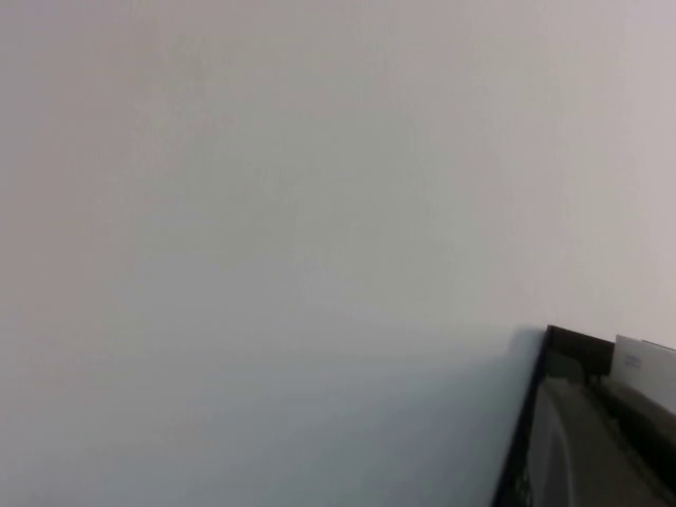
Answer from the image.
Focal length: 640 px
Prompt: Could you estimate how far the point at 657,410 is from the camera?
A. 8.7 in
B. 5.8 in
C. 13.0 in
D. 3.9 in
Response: D. 3.9 in

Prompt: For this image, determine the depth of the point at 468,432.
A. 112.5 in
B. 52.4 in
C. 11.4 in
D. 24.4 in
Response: D. 24.4 in

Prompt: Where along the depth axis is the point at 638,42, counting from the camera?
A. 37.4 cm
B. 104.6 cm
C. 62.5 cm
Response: C. 62.5 cm

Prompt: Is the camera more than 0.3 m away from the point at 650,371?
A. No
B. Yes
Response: B. Yes

